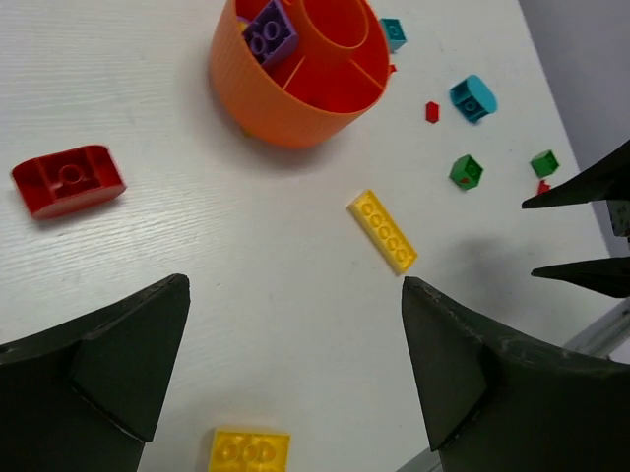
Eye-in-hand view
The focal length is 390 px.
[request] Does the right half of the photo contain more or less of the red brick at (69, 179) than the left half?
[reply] Less
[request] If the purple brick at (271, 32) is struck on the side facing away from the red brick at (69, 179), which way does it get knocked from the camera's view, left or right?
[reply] Left
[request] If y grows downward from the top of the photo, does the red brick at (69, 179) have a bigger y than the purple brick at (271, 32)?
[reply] Yes
